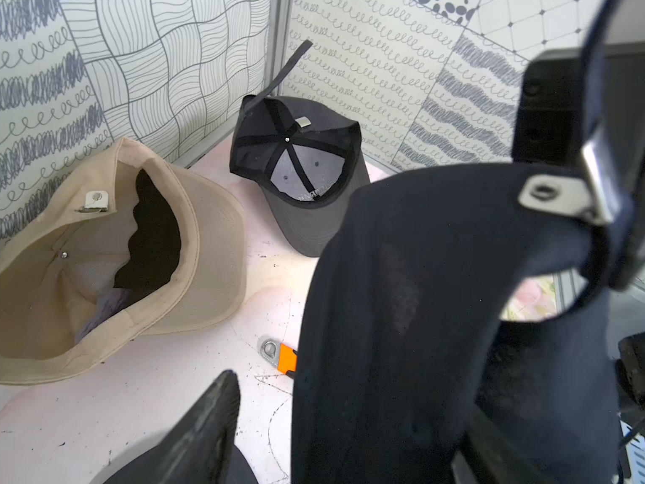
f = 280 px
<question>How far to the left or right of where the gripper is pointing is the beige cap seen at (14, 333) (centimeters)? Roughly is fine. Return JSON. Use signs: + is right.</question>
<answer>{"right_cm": -29}</answer>
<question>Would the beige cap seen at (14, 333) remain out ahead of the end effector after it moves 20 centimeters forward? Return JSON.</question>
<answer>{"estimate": false}</answer>
